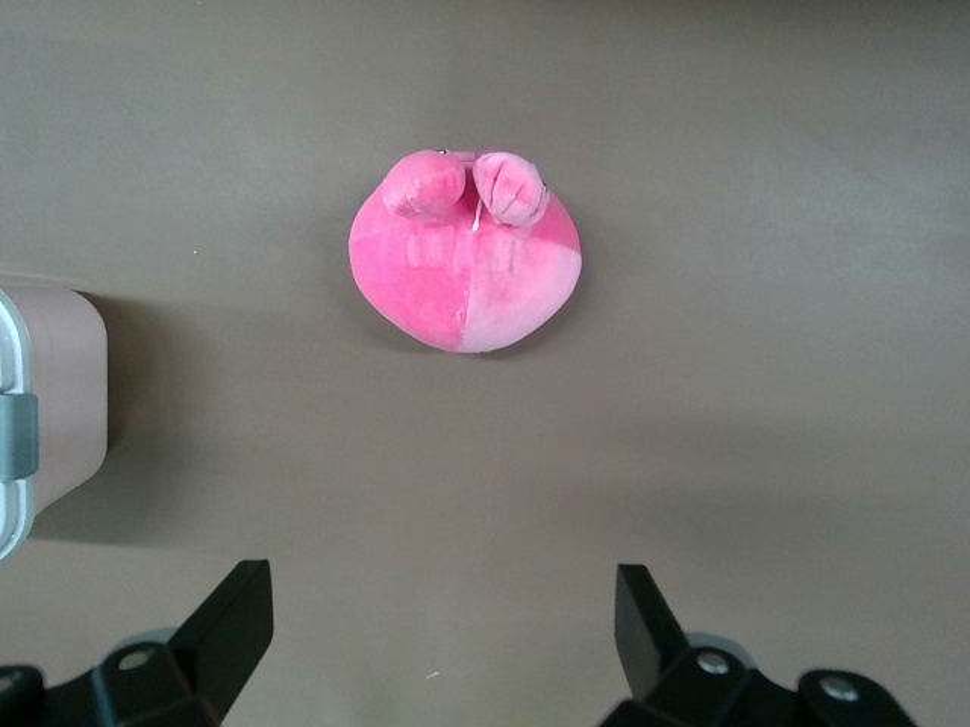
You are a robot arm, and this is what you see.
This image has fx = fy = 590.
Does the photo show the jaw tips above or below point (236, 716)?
above
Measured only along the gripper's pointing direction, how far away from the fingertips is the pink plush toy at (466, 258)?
0.271 meters
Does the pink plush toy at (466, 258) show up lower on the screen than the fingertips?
no
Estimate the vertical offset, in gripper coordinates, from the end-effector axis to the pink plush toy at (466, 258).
0.106 meters up
